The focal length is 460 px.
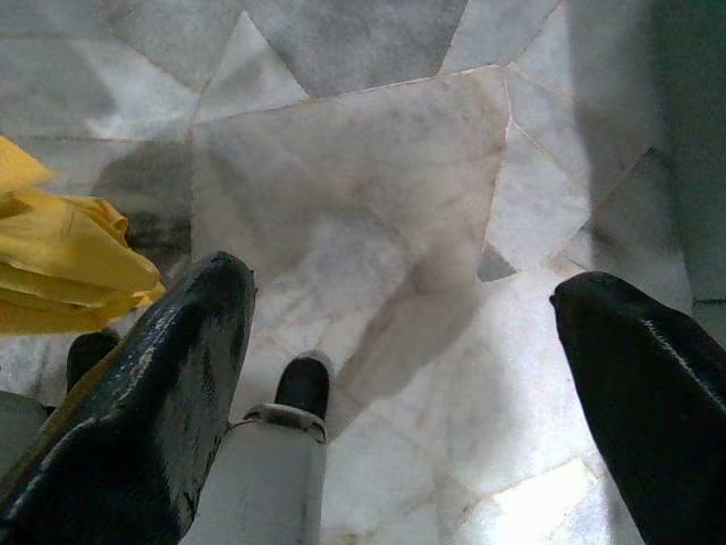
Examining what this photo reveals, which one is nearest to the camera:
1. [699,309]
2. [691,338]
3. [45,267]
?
[691,338]

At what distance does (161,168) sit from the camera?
0.661 m

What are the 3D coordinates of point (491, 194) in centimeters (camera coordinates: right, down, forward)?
(18.7, -10.5, 67.2)

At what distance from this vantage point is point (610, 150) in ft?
2.244

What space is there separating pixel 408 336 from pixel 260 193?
0.970 ft

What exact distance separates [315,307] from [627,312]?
58.7cm

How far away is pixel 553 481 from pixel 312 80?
26.29 inches

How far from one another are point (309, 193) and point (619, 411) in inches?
24.12

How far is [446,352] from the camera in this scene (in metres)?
0.654

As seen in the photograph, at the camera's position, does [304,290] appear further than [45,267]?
Yes

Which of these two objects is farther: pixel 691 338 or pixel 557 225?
pixel 557 225

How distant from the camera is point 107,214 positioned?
0.544 meters

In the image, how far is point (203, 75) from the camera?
2.215 ft

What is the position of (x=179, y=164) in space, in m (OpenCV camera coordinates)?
(-0.267, -0.149, 0.663)

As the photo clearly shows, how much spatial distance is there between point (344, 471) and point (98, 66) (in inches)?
26.90

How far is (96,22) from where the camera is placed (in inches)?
26.74

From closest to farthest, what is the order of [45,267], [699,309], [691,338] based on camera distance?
[691,338] → [45,267] → [699,309]

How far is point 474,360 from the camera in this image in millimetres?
656

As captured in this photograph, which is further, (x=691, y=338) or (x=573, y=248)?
(x=573, y=248)

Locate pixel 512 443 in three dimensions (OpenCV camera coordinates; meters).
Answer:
(0.206, 0.245, 0.636)

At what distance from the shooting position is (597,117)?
2.255ft

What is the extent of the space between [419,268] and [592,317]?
0.574 m

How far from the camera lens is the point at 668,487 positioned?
67 millimetres
